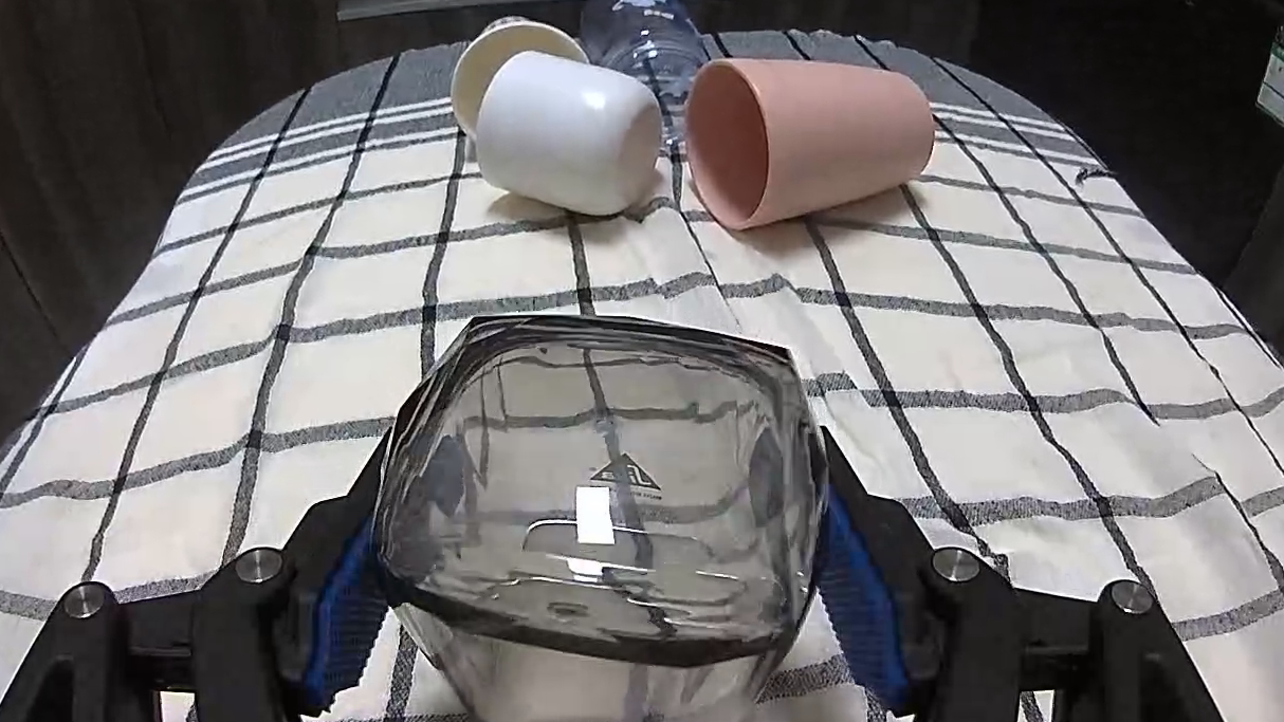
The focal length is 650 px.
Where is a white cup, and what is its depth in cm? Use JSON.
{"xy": [569, 133], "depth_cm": 26.2}
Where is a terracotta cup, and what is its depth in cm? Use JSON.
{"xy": [786, 137], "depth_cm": 24.5}
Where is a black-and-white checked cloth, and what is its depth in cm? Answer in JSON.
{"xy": [1015, 363], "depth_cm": 21.5}
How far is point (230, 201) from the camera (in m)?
0.322
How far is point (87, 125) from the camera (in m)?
0.746
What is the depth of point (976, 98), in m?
0.410
